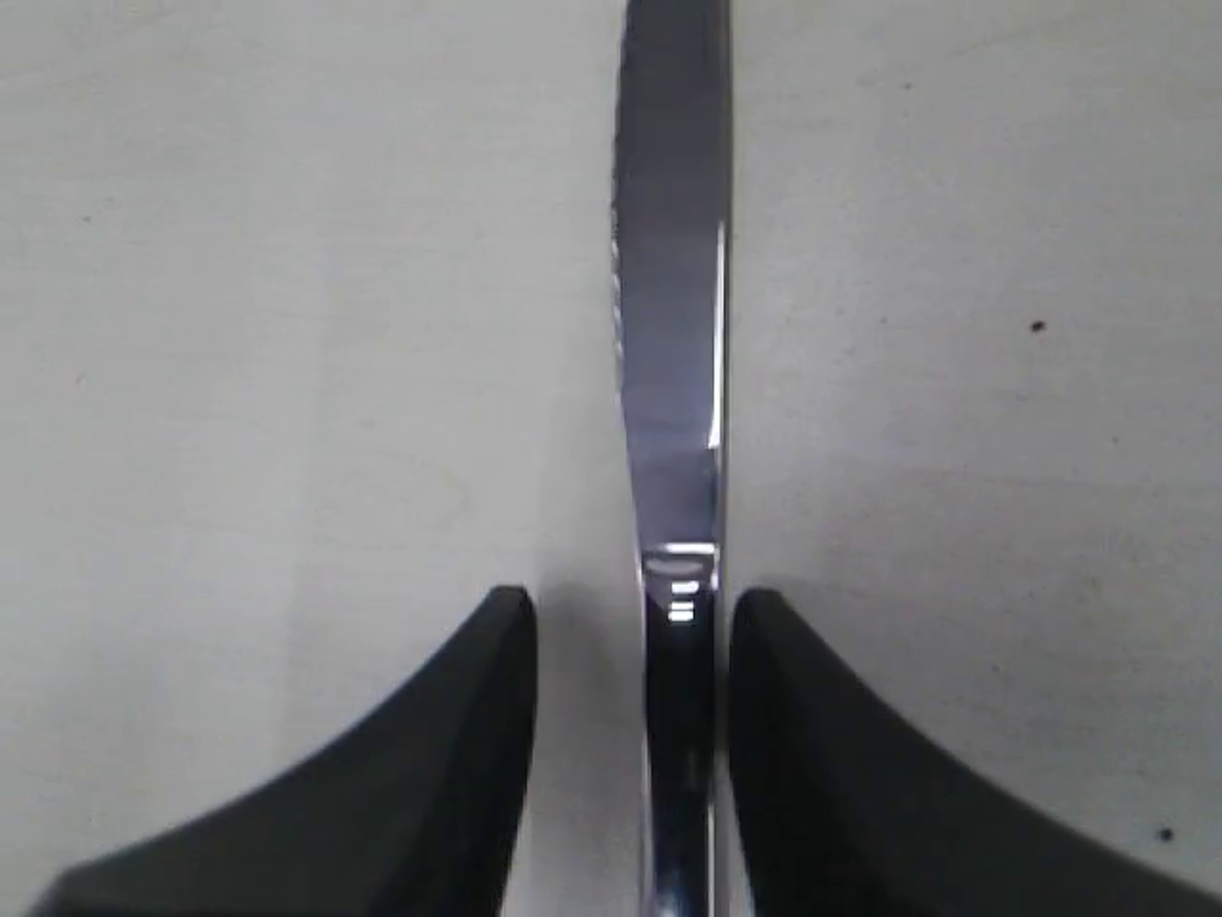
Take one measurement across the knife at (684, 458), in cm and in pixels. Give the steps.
Physical size ≈ 1.3 cm
Edge pixels: (629, 458), (720, 458)
Size in the image = 720 − 629 = 91 px
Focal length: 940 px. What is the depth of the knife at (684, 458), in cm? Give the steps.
Depth = focal length × physical size ÷ size in the image = 940 × 1.3 ÷ 91 = 13.4 cm
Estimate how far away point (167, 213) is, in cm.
16.3
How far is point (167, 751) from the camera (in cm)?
15.2
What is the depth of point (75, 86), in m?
0.171
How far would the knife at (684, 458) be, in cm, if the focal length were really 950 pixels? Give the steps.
Depth = focal length × physical size ÷ size in the image = 950 × 1.3 ÷ 91 = 13.6 cm
